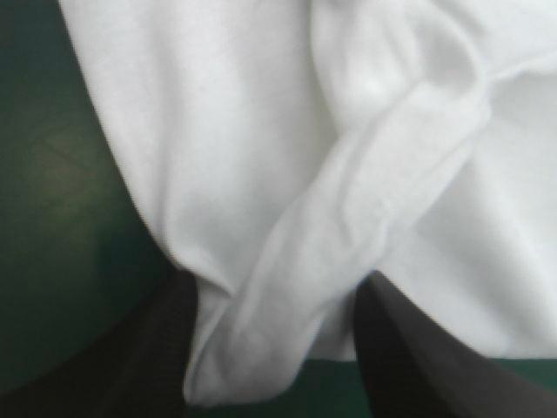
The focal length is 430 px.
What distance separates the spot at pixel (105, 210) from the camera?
12.4 cm

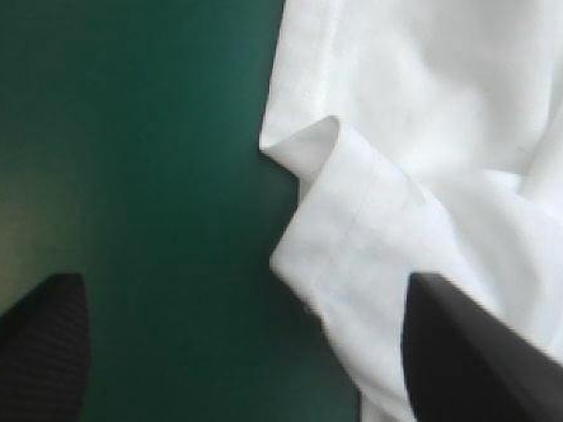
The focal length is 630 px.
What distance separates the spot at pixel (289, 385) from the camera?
22.7 cm

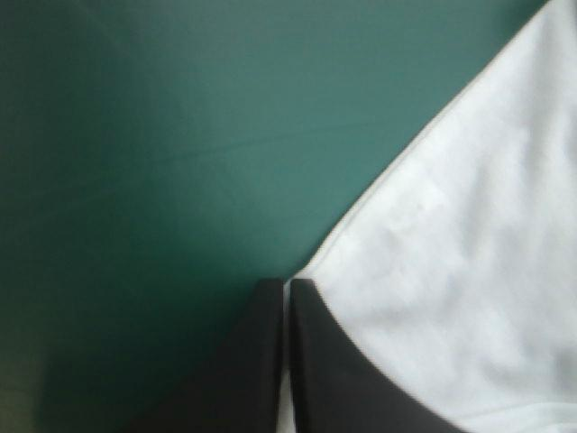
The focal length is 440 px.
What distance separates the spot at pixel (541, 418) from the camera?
12.7 cm

